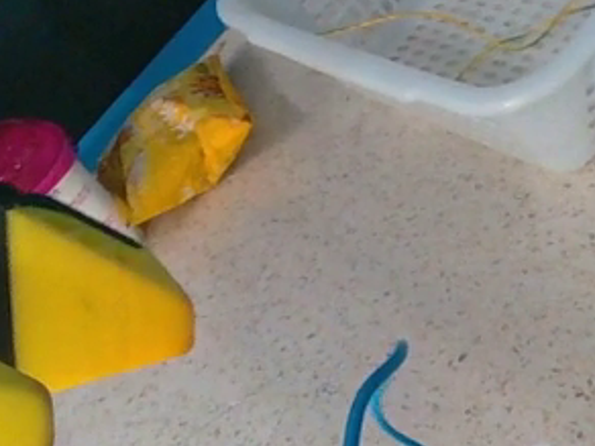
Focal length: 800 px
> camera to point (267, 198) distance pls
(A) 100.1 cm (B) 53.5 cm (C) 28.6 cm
B
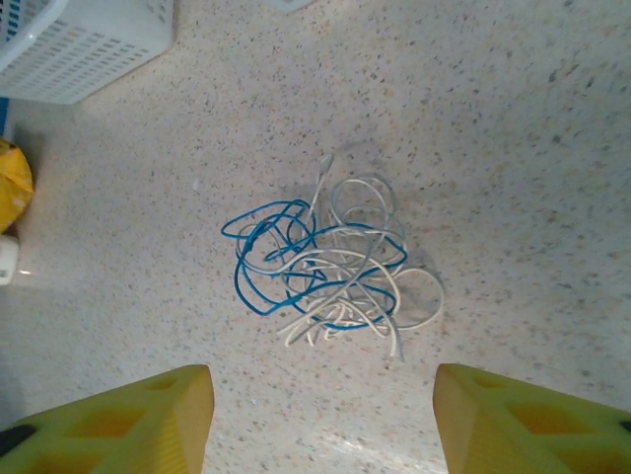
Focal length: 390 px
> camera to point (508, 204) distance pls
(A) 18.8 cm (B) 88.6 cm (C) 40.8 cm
A
